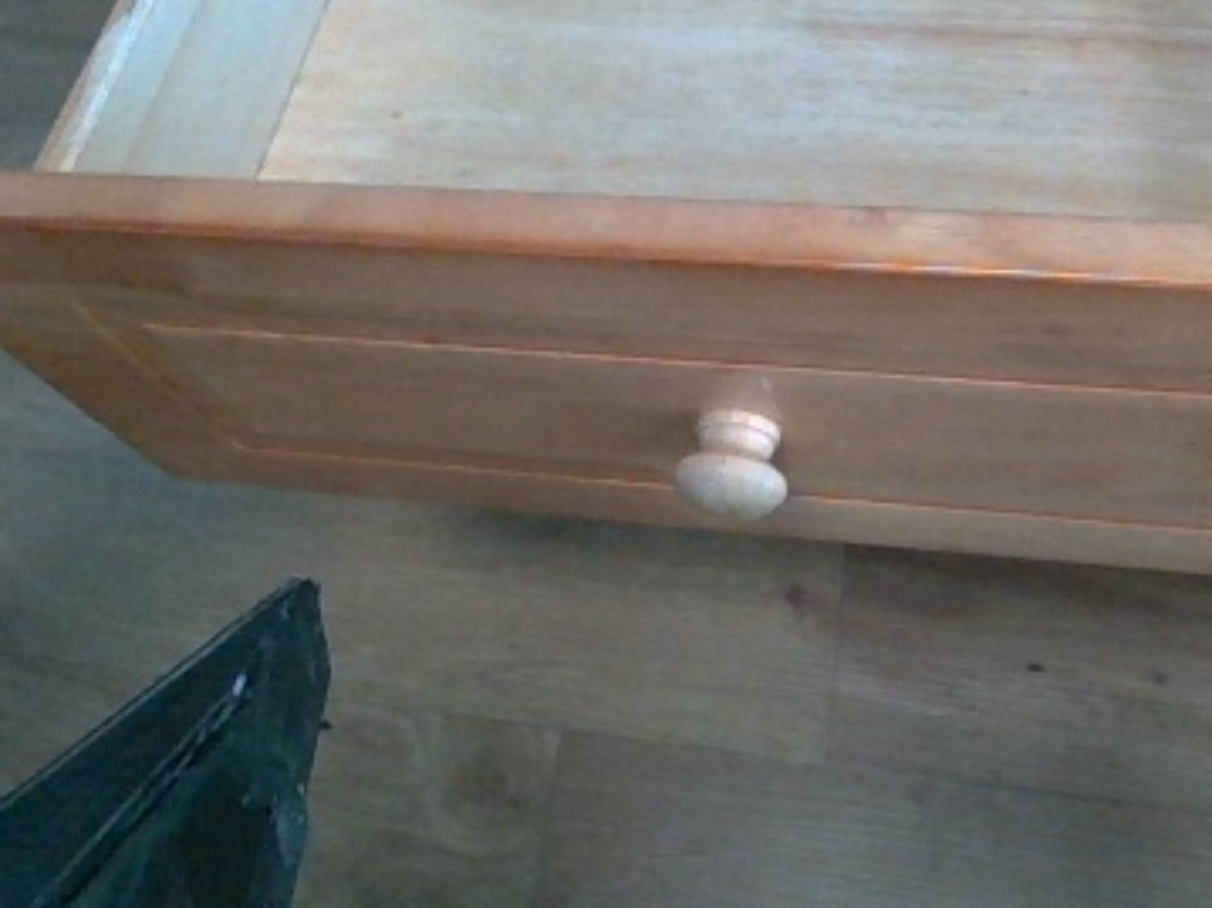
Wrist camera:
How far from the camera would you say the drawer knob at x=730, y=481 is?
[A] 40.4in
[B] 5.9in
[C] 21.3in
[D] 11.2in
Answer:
[D] 11.2in
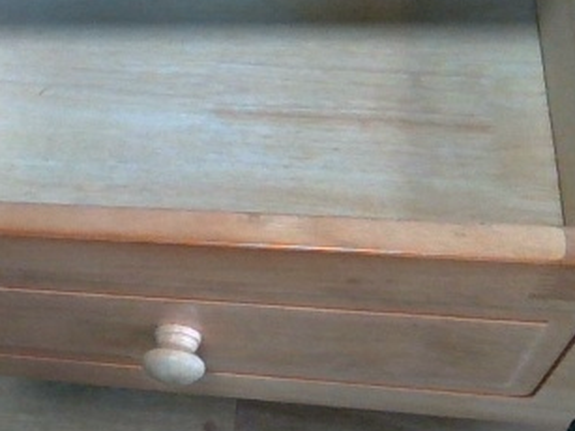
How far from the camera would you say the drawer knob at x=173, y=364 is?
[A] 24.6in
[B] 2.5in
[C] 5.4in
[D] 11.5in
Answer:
[D] 11.5in
